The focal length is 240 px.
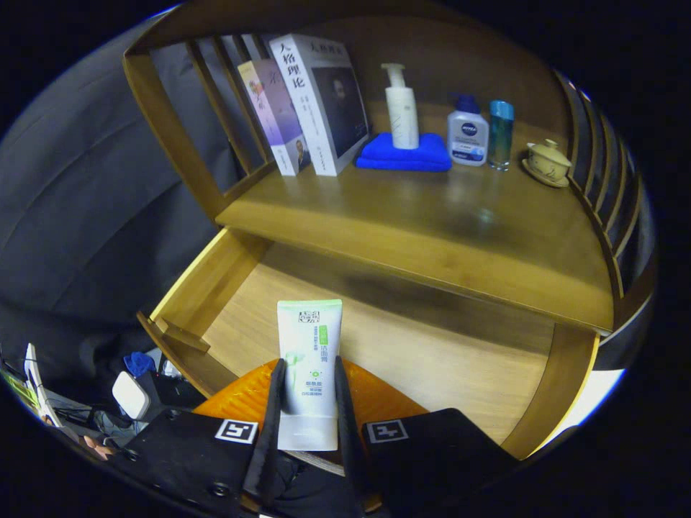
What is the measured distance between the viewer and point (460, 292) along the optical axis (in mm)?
179

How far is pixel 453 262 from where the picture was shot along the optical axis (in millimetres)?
192

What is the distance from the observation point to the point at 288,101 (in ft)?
0.839

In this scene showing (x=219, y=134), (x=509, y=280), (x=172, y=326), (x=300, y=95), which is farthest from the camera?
(x=219, y=134)

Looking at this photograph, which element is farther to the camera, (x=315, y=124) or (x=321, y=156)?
(x=321, y=156)

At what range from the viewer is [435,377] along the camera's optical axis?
224 millimetres

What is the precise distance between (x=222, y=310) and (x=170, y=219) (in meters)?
0.541

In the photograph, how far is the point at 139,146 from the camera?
1.345 feet

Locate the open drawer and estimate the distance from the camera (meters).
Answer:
(425,352), 0.249 meters

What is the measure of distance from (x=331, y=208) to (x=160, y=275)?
29.43 inches

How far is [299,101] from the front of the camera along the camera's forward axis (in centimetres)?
22.6

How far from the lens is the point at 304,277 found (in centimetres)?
35.4

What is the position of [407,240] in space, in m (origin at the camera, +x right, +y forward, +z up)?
(0.059, 0.217, 0.020)

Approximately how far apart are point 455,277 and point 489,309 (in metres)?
0.144

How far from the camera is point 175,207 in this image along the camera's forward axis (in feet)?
2.051

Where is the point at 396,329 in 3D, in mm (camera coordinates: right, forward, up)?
(66, 276, -98)

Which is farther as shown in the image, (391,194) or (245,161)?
(245,161)

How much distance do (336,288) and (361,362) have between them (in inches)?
4.89
